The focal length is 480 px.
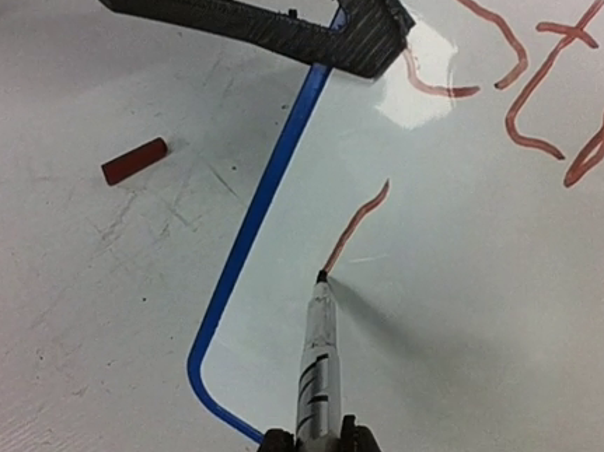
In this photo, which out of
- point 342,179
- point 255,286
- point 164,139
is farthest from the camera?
point 164,139

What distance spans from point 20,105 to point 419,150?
0.920 ft

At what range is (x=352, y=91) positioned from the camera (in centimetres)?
12.7

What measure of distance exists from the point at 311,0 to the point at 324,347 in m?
0.375

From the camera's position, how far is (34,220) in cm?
24.0

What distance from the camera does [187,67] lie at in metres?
0.327

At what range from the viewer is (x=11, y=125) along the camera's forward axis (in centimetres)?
27.4

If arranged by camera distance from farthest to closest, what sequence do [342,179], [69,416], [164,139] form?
1. [164,139]
2. [69,416]
3. [342,179]

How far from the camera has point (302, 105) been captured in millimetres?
133

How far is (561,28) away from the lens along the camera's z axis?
0.338 ft

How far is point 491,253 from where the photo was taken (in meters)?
0.127

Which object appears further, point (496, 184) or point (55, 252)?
point (55, 252)

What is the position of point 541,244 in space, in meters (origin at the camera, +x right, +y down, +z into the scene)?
(0.066, 0.005, 0.121)

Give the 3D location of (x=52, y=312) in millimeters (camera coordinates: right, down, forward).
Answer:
(-123, 43, 215)

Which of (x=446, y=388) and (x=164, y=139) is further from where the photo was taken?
(x=164, y=139)

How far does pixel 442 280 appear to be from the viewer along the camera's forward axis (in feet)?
0.442

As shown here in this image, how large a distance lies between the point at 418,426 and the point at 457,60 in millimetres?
117

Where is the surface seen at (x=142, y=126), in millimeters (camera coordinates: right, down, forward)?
(-101, -62, 290)

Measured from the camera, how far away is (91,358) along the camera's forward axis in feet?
0.679

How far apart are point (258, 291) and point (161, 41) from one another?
26.2 cm

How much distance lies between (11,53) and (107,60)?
83 millimetres

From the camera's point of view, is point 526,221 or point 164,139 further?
point 164,139

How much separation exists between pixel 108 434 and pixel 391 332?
0.135m
